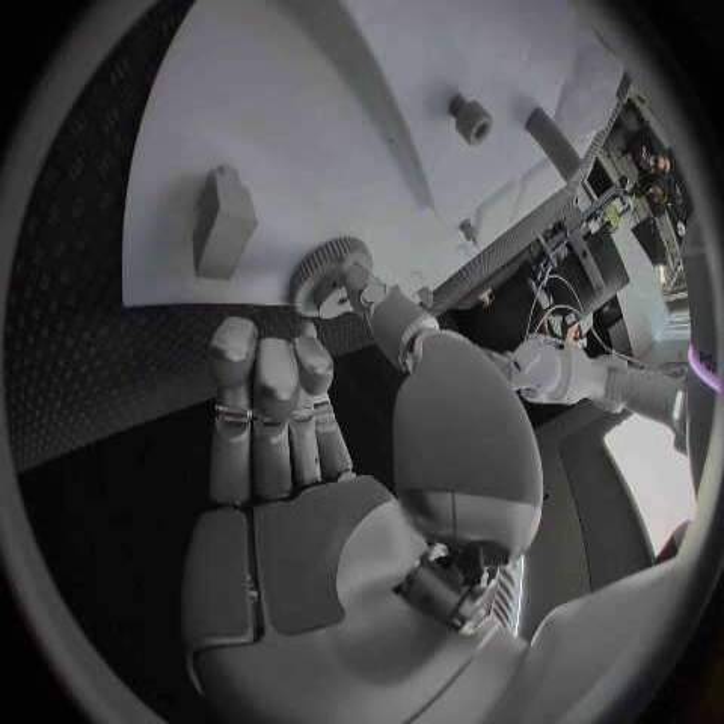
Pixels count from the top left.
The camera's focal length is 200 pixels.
I'd like the distance from the camera to the wheel seen at [326, 272]. (Unit: centimetres) No need to be exact. Digits only.
Answer: 12
Could you work out the distance between the wheel seen at [326, 272] and the surface at [294, 279], in centimetres? No need to be exact. Digits only.
Answer: 2
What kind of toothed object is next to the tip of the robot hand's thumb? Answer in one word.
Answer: Gear
Estimate how far from the lens the surface at [213, 299] is. (Unit: centimetres) No need to be exact. Digits only.
Answer: 10
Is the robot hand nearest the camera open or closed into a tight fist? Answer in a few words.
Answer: Open, fingers partly bent
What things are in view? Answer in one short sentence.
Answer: A robot hand, a gear, a rectangular block, a hollow nut-like part and a rod on a pale table, with another robot hand and cables in the background.
